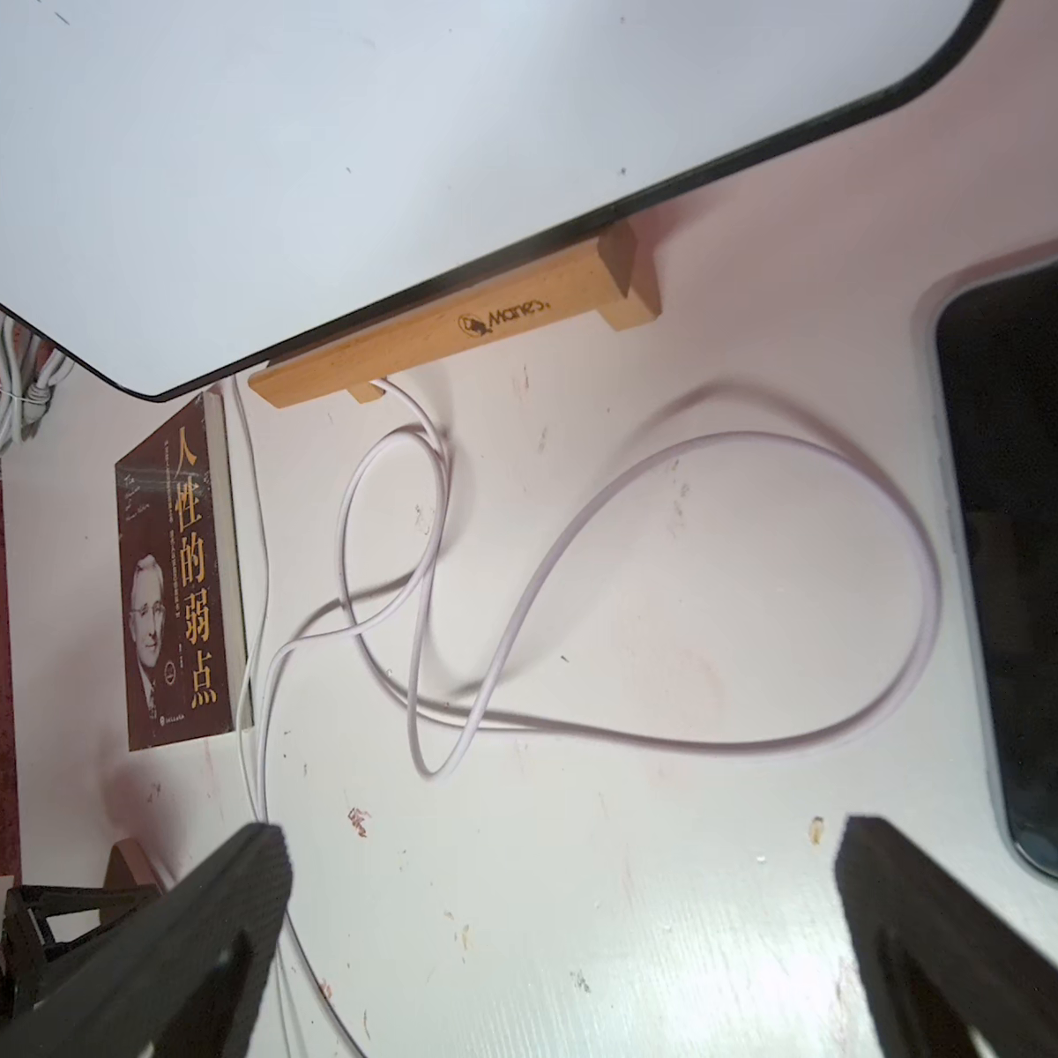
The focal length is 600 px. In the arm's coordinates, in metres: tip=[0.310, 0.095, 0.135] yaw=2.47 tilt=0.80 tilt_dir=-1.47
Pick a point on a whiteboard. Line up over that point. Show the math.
Whiteboard: at (204, 182)
Spot straight below the gripper: (778, 713)
Offset right in the picture ≈ -0.160 m
Offset up in the picture ≈ 0.168 m
Picture right, in the arm's axes = (cos(yaw), sin(yaw)) = (cos(2.47), sin(2.47)) = (-0.783, 0.622)
Picture up, in the arm's axes = (-sin(yaw), cos(yaw)) = (-0.622, -0.783)
Move = offset right × picture right + offset up × picture up = -0.160 × (-0.783, 0.622) + 0.168 × (-0.622, -0.783) = (0.021, -0.231) m
Goal = tip + move = (0.310, 0.095) + (0.021, -0.231) = (0.331, -0.136) m
Distance to move = √(0.021² + (-0.231)²) = 0.232 m
Lined up already (within 0.02 m)? 0.232 ≥ 0.02, so no
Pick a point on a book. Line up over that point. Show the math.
Book: at (180, 585)
Spot straight below the gripper: (778, 713)
Offset right in the picture ≈ -0.383 m
Offset up in the picture ≈ 0.030 m
Picture right, in the arm's axes = (cos(yaw), sin(yaw)) = (cos(2.47), sin(2.47)) = (-0.783, 0.622)
Picture up, in the arm's axes = (-sin(yaw), cos(yaw)) = (-0.622, -0.783)
Move = offset right × picture right + offset up × picture up = -0.383 × (-0.783, 0.622) + 0.030 × (-0.622, -0.783) = (0.281, -0.262) m
Goal = tip + move = (0.310, 0.095) + (0.281, -0.262) = (0.591, -0.167) m
Distance to move = √(0.281² + (-0.262)²) = 0.384 m
Lined up already (within 0.02 m)? 0.384 ≥ 0.02, so no
